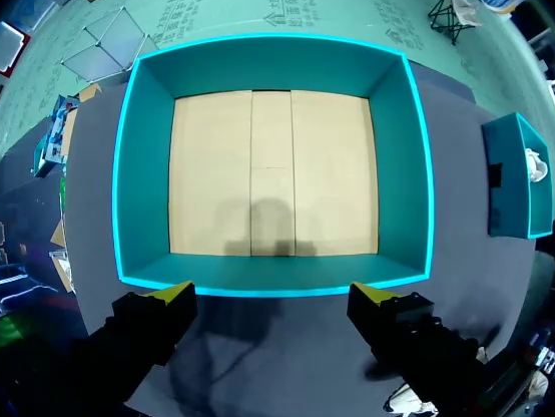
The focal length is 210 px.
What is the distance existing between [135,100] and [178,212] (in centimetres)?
19.1

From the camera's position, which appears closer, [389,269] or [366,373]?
[389,269]

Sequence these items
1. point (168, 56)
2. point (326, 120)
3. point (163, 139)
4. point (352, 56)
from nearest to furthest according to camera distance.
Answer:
point (168, 56) → point (352, 56) → point (163, 139) → point (326, 120)

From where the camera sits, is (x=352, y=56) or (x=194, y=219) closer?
(x=352, y=56)

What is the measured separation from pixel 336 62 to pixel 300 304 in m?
0.38

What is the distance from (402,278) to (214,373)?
41.4 cm

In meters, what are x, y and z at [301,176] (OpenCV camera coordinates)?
(0.036, -0.049, 0.326)

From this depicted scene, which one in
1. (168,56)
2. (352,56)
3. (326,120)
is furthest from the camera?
(326,120)

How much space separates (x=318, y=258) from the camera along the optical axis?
1.035ft

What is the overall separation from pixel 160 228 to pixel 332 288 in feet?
0.86

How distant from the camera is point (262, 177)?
325 millimetres

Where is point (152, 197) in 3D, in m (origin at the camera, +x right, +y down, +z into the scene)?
(-0.182, -0.016, 0.272)

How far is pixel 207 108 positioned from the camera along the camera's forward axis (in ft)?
1.05

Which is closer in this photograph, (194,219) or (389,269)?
(389,269)

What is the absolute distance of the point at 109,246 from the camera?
1.085 ft

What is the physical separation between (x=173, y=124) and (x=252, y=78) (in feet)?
0.52

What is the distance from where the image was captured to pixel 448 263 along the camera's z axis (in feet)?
1.12

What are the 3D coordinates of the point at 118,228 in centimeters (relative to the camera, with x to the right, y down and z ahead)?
(-18.0, 2.2, 19.1)

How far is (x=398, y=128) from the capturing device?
0.810ft

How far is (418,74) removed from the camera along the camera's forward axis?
0.33 meters

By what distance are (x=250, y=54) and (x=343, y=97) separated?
18.1 cm

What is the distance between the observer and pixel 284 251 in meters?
0.33

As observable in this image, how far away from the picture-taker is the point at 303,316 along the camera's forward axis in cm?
33.8
